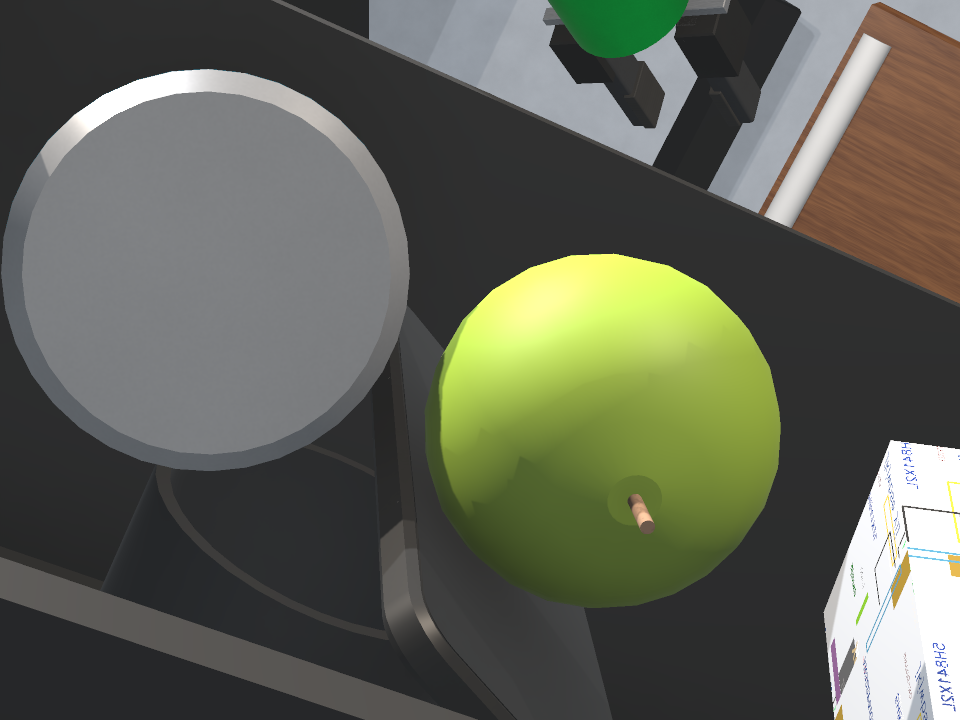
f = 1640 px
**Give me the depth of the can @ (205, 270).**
30 cm

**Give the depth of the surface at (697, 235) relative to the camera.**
43 cm

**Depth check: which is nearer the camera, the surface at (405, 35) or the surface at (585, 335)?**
the surface at (585, 335)

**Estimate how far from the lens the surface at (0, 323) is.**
42 cm

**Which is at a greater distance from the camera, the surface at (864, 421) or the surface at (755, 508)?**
the surface at (864, 421)

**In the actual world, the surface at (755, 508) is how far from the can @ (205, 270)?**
11 cm

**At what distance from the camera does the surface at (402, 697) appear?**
14 cm

